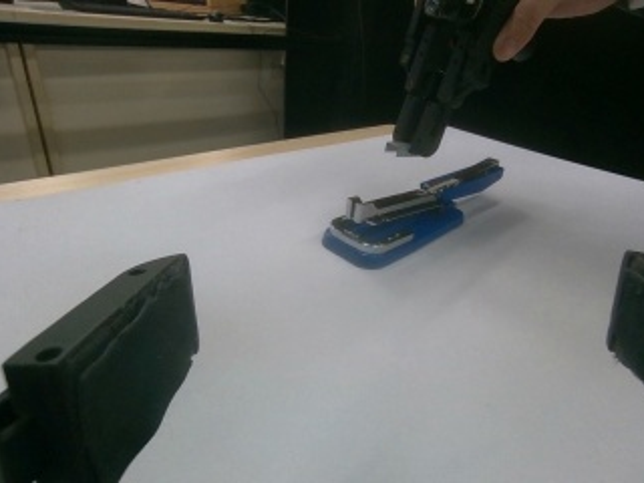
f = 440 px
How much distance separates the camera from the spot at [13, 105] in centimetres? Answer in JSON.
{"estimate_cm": 126.7}
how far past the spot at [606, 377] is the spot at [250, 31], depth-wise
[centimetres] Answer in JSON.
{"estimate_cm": 108.3}
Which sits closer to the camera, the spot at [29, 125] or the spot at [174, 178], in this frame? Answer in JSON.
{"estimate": "spot at [174, 178]"}
